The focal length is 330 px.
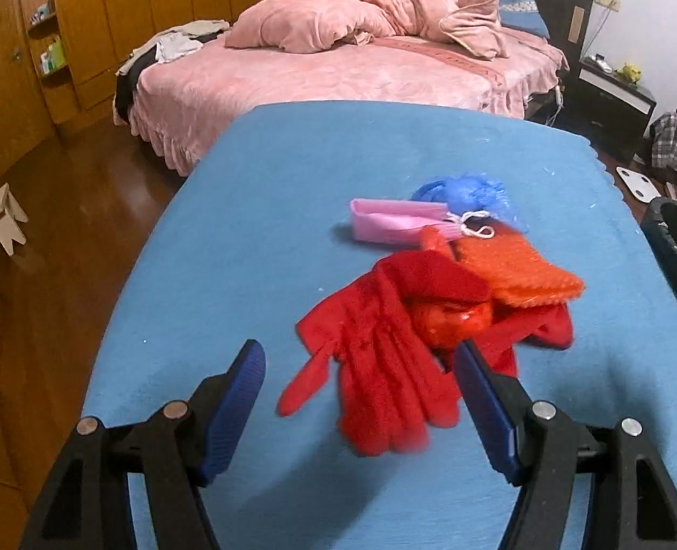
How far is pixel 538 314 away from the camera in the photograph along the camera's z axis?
0.190m

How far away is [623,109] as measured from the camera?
1.100m

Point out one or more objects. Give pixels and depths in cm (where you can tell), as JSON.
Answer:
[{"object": "blue-covered table", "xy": [304, 212], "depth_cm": 30.7}, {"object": "pink face mask", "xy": [396, 223], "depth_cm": 24.1}, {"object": "small white stool", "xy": [7, 218]}, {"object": "pink bed", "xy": [337, 73], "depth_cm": 69.8}, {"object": "red shiny wrapper", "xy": [452, 317], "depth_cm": 17.8}, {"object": "dark nightstand", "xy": [610, 100], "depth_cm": 112.7}]

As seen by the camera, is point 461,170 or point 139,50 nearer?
point 461,170

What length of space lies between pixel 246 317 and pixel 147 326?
0.089 m

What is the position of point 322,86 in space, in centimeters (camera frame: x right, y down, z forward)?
(-4.0, -40.8, 63.1)

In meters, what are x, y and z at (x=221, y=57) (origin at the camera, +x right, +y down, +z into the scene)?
(-0.424, -0.751, 0.914)

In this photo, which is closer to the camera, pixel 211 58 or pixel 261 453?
pixel 261 453

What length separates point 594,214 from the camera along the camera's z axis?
29.8cm

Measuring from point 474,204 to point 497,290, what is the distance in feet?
0.341

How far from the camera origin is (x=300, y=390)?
19.7 cm

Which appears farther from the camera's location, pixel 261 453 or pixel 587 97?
pixel 587 97

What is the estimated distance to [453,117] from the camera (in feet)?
1.430

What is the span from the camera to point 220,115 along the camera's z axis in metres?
0.685

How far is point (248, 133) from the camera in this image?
1.393 feet

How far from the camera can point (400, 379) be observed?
0.601 ft

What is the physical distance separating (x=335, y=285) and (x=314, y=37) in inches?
35.27

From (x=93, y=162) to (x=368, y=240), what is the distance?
6.693 ft
